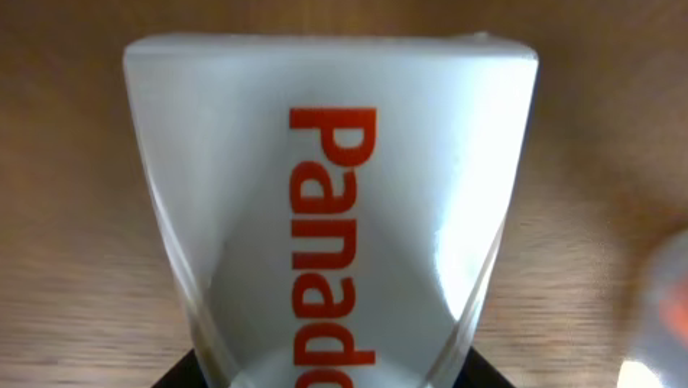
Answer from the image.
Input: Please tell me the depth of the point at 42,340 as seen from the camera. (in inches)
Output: 6.5 in
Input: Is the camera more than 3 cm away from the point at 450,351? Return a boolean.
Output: True
